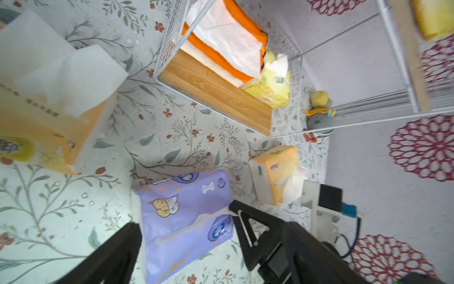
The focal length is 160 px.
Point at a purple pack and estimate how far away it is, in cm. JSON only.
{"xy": [186, 196], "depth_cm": 21.5}
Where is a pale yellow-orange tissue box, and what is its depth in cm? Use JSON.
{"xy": [272, 167], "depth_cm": 34.2}
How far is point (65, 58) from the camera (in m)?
0.125
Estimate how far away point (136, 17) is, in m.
0.246
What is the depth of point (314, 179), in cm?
57.3
